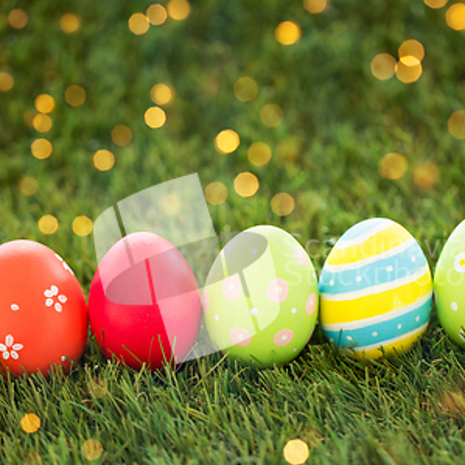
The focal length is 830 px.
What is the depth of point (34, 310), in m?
0.33
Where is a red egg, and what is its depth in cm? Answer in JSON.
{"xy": [27, 308], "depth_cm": 32.5}
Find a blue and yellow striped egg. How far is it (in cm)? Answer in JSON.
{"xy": [375, 290], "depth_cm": 33.1}
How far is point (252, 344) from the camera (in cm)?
33.2
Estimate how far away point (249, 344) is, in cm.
33.2
